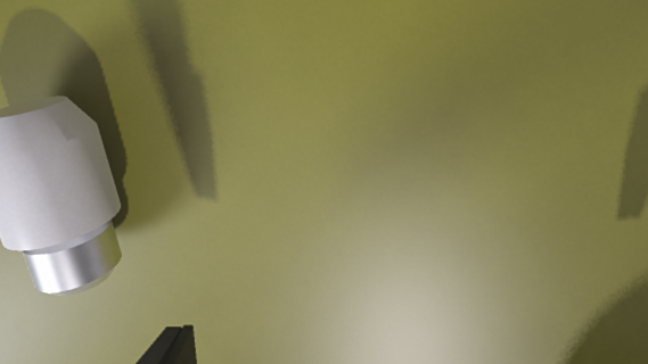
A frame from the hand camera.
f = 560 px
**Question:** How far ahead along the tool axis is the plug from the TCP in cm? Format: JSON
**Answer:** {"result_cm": 0.9}

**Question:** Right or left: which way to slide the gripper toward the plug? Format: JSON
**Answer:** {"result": "left"}

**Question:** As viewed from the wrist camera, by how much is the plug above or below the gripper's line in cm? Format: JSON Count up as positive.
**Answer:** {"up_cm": 3.0}

